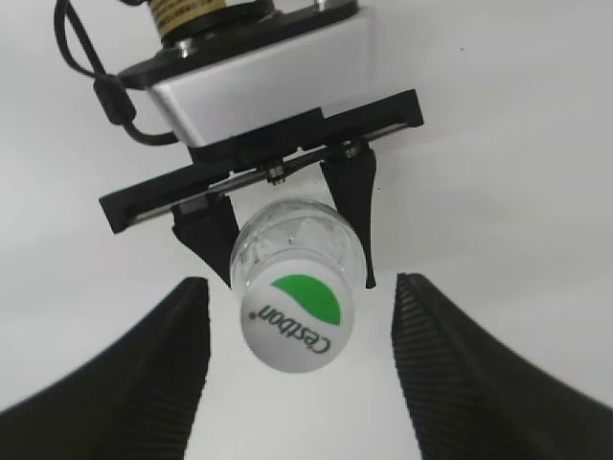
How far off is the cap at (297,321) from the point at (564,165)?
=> 272 millimeters
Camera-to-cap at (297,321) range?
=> 131 millimeters
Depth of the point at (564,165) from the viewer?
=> 326 millimeters
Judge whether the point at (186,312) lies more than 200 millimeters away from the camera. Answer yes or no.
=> No
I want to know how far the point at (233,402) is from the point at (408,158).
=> 200 millimeters
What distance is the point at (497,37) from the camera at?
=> 333 millimeters
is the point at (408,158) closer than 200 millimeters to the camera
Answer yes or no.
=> No
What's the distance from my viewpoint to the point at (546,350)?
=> 308 millimeters
